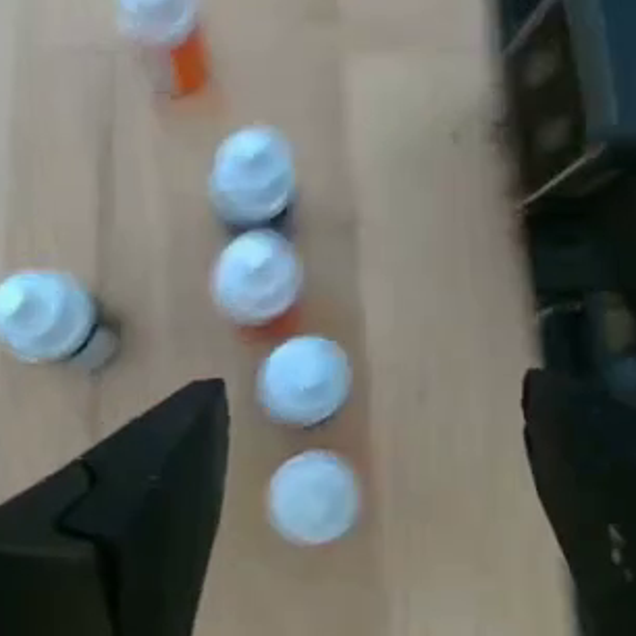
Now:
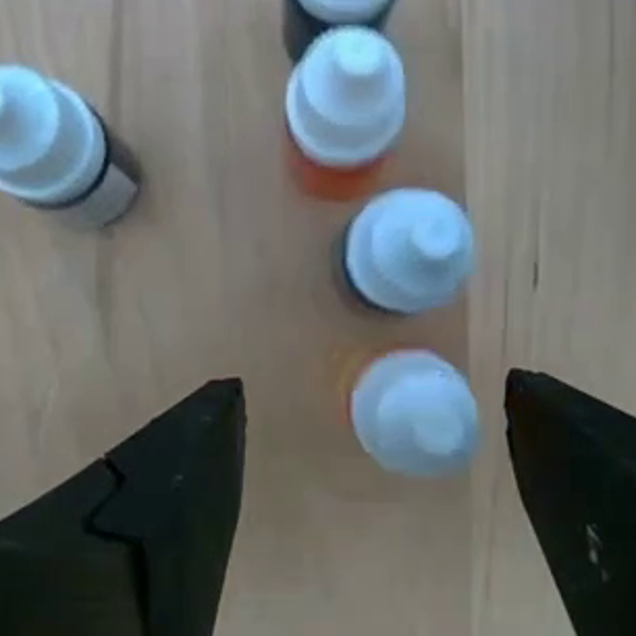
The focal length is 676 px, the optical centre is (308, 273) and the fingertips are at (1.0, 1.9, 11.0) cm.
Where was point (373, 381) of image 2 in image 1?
[276, 476]
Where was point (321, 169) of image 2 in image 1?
[239, 327]
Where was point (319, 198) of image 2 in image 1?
[247, 344]
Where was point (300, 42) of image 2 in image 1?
[231, 233]
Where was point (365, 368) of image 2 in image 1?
[277, 469]
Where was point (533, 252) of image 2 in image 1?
[416, 375]
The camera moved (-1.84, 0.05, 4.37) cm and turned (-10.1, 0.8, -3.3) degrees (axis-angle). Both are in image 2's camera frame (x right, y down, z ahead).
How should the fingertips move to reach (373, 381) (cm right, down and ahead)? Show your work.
Match in image 1: (276, 476)
Lens distortion: small
Without the rotation = (276, 476) rotated by (10.1, -0.8, 3.3) degrees = (260, 349)
Shift in x = 260 - 373 = -113 px
Pixels from centre = 260 - 308 = -48 px
Depth = (focal length * move right - pixels from centre * move ahead) / shift = (676 * (-1.84) - (-48) * 4.37) / (-113) = (-1243.84 - (-209.76)) / (-113) = -1034.08 / (-113) = 9.2 cm
Right of the camera = (x - centre x) * depth / focal length = (373 - 308) * 9.2 / 676 = 0.9 cm
Down from the camera = (y - centre y) * depth / focal length = (381 - 273) * 9.2 / 676 = 1.5 cm
From the fingertips = (right, down, depth) - fingertips = (0.9, 1.5, 9.2) - (1.0, 1.9, 11.0) = (-0.1, -0.4, -1.8) cm
If I closed now, would that point be between the fingertips? maybe
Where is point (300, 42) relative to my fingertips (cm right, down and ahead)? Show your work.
Match in image 1: (231, 233)
Lens distortion: small
Without the rotation = (231, 233) rotated by (10.1, -0.8, 3.3) degrees = (225, 106)
Shift in x = 225 - 300 = -75 px
Pixels from centre = 225 - 308 = -83 px
Depth = (focal length * move right - pixels from centre * move ahead) / shift = (676 * (-1.84) - (-83) * 4.37) / (-75) = (-1243.84 - (-362.71)) / (-75) = -881.13 / (-75) = 11.7 cm
Right of the camera = (x - centre x) * depth / focal length = (300 - 308) * 11.7 / 676 = -0.1 cm
Down from the camera = (y - centre y) * depth / focal length = (42 - 273) * 11.7 / 676 = -4.0 cm
From the fingertips = (right, down, depth) - fingertips = (-0.1, -4.0, 11.7) - (1.0, 1.9, 11.0) = (-1.1, -5.9, 0.7) cm
If I closed now, would that point be between the fingertips? no
